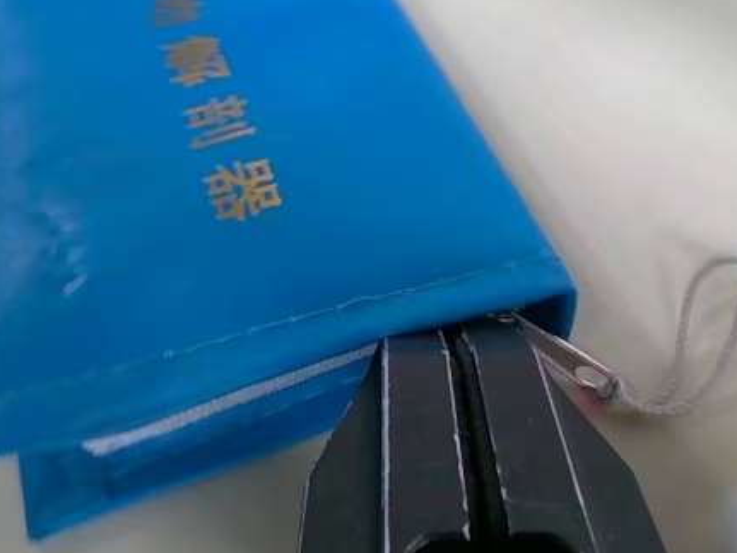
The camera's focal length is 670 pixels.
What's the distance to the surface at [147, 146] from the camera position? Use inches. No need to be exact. 4 inches.
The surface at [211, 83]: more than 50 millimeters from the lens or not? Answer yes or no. Yes.
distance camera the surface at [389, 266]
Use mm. 93 millimeters.
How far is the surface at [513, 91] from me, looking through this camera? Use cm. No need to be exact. 14 centimeters.
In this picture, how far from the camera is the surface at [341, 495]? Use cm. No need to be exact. 6 centimeters.
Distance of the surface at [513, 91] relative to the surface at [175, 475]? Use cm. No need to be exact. 10 centimeters.
